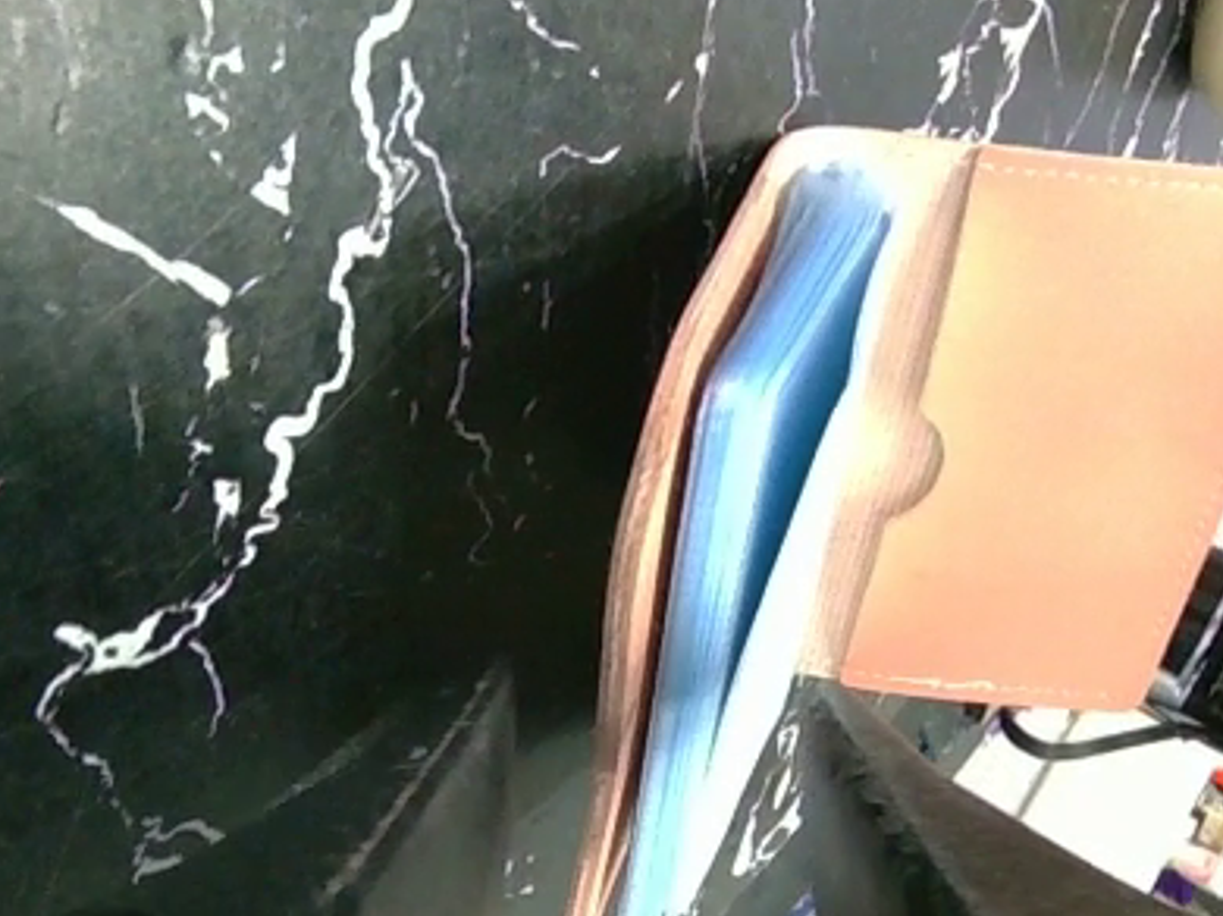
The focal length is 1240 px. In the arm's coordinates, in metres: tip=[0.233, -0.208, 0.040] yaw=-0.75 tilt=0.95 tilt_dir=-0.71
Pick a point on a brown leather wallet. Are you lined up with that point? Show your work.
Brown leather wallet: at (1099, 315)
Going straight down, the gripper lands at: (651, 698)
Gap right in the image ≈ 0.084 m
Gap up in the image ≈ 0.013 m
Image right, in the arm's axes = (cos(yaw), sin(yaw)) = (cos(-0.75), sin(-0.75)) = (0.732, -0.682)
Image up, in the arm's axes = (-sin(yaw), cos(yaw)) = (0.682, 0.732)
Move = gap right × image right + gap up × image up = 0.084 × (0.732, -0.682) + 0.013 × (0.682, 0.732) = (0.070, -0.048) m
Target = tip + move = (0.233, -0.208) + (0.070, -0.048) = (0.303, -0.256) m
Distance to move = √(0.070² + (-0.048)²) = 0.085 m
Lined up (within 0.02 m)? 0.085 ≥ 0.02, so no
